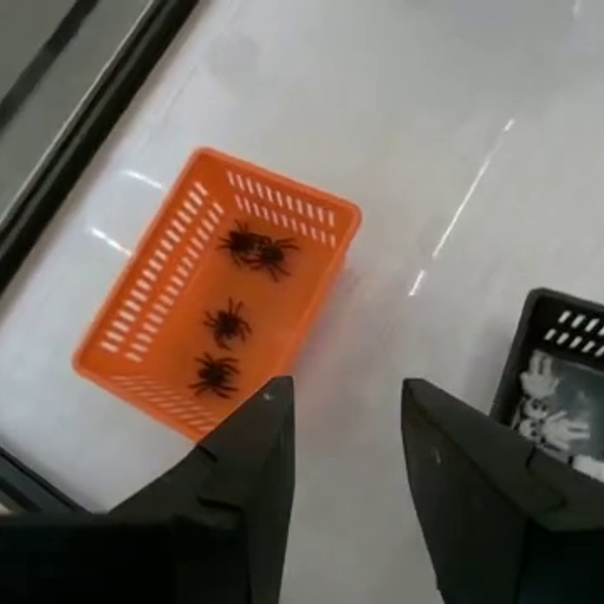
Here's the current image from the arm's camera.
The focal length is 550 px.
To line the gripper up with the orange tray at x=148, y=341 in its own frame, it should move 10.9 centimeters to the left and 8.5 centimeters down.
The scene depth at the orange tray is 35.0 centimeters.
